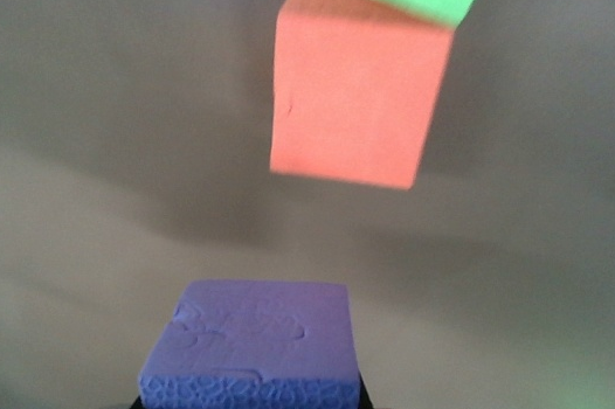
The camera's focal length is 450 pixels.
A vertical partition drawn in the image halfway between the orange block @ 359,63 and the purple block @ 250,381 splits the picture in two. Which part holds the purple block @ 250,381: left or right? left
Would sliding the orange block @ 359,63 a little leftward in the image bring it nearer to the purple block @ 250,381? yes
